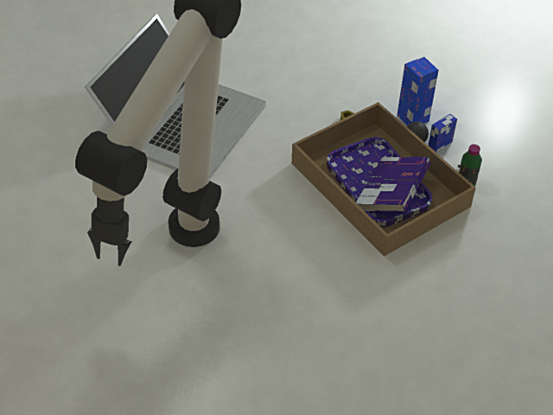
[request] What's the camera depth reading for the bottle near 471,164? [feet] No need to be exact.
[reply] 8 ft
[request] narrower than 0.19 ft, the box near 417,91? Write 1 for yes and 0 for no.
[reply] 0
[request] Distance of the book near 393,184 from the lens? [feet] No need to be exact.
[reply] 8 ft
